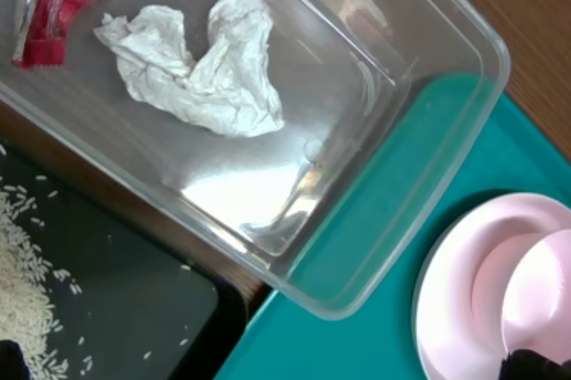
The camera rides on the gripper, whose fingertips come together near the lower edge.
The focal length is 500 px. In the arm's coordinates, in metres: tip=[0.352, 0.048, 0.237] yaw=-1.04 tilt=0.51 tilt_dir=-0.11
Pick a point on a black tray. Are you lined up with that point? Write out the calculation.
Black tray: at (153, 304)
Spot straight below the gripper: (148, 224)
Offset right in the picture ≈ 0.003 m
Offset up in the picture ≈ -0.054 m
Picture right, in the arm's axes = (cos(yaw), sin(yaw)) = (cos(-1.04), sin(-1.04)) = (0.506, -0.862)
Picture up, in the arm's axes = (-sin(yaw), cos(yaw)) = (0.862, 0.506)
Move = offset right × picture right + offset up × picture up = 0.003 × (0.506, -0.862) + (-0.054) × (0.862, 0.506) = (-0.045, -0.030) m
Target = tip + move = (0.352, 0.048) + (-0.045, -0.030) = (0.307, 0.018) m
Length of the move = √((-0.045)² + (-0.030)²) = 0.054 m
Lined up (within 0.02 m)? 0.054 ≥ 0.02, so no
